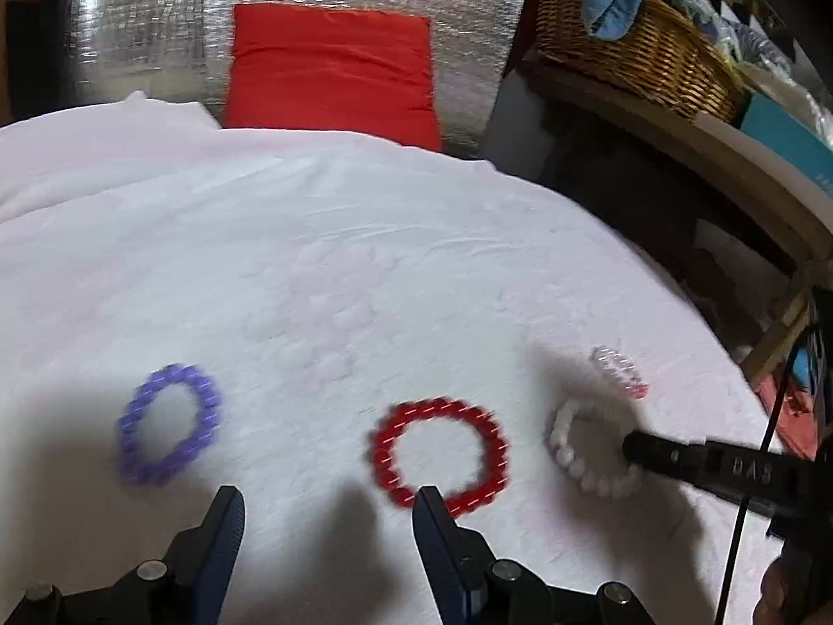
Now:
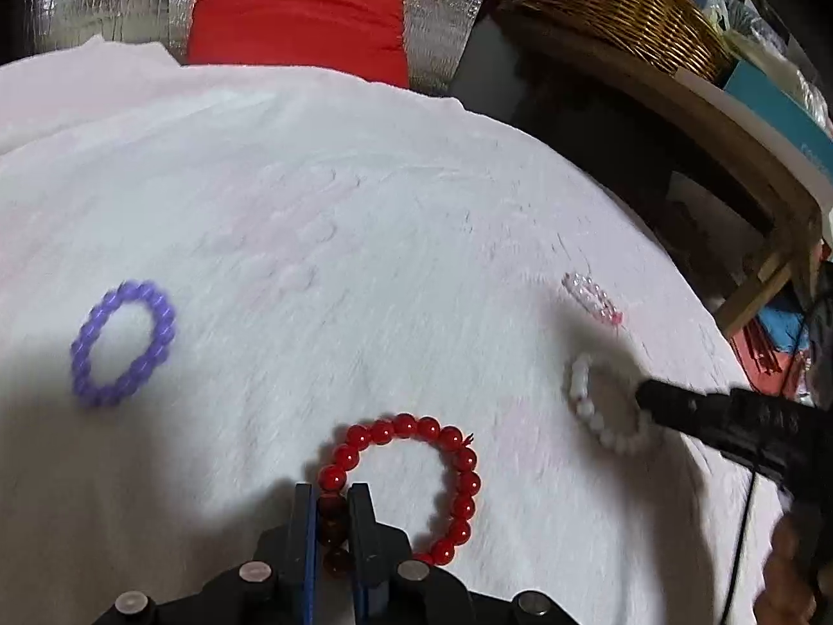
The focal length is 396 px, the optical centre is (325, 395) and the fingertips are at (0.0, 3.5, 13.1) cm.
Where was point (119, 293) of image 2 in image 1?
[165, 375]
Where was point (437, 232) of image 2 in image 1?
[472, 312]
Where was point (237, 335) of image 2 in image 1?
[280, 422]
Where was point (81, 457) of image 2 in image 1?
[129, 529]
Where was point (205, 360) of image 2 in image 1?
[250, 445]
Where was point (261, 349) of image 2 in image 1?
[303, 437]
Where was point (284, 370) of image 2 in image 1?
[325, 459]
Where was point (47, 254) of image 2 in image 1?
[95, 324]
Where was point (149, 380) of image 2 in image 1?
[196, 462]
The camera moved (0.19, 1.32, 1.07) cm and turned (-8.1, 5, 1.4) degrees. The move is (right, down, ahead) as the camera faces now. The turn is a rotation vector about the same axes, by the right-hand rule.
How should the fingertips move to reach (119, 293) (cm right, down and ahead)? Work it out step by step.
Same point in image 1: (165, 375)
Lens distortion: too large to triangulate
Depth: about 16.2 cm
Right of the camera: about -9.6 cm
Down from the camera: about -4.7 cm
Offset = (right, down, depth) - fingertips = (-9.6, -4.7, 16.2) - (0.0, 3.5, 13.1) = (-9.6, -8.2, 3.1) cm
Between the fingers? no
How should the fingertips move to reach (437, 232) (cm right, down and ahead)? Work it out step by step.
Same point in image 1: (472, 312)
Lens distortion: too large to triangulate
Depth: about 22.4 cm
Right of the camera: about 6.9 cm
Down from the camera: about -10.1 cm
Offset = (right, down, depth) - fingertips = (6.9, -10.1, 22.4) - (0.0, 3.5, 13.1) = (6.9, -13.6, 9.3) cm
Between the fingers? no
